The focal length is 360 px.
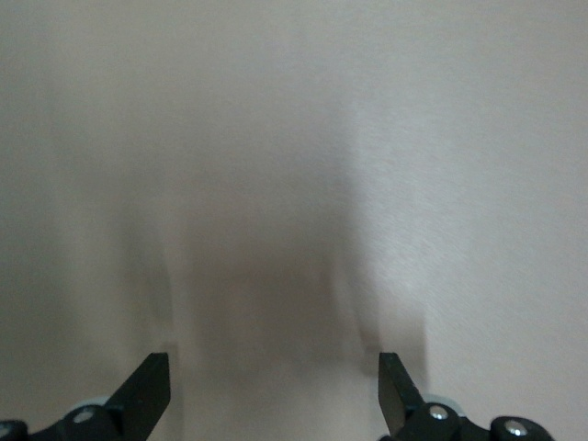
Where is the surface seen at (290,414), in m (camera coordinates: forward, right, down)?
(0.160, -0.003, 0.086)

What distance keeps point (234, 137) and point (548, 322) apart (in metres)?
0.16

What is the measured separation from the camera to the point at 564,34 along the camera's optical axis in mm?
146

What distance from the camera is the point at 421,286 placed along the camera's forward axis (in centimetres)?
15.4

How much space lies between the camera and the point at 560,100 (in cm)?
14.7

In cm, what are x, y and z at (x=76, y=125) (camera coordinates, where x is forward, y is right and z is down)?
(16.2, -10.1, -4.5)

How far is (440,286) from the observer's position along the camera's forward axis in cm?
15.4

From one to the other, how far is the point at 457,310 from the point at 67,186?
0.18 metres

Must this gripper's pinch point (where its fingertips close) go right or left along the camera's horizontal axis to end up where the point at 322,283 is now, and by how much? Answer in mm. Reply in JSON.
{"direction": "right", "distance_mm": 22}

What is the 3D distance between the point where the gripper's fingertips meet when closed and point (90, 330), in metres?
0.09

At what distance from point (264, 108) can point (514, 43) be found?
4.27 inches

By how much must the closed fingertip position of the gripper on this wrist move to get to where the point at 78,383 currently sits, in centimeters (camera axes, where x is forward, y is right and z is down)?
(0.2, -9.2, 1.3)

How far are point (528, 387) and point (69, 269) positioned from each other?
21.2 cm

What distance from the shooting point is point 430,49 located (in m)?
0.15

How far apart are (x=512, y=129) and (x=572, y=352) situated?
0.10 meters

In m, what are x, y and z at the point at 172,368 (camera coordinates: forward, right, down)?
(0.162, -0.057, 0.066)

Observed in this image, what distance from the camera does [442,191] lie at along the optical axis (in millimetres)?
152

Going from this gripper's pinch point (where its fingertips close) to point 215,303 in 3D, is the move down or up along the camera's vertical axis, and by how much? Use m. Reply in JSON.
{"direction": "up", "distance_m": 0.027}

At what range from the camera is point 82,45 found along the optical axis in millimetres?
160

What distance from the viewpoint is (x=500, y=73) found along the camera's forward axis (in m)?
0.15

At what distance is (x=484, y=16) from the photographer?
0.15 meters

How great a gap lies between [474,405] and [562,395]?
0.121ft
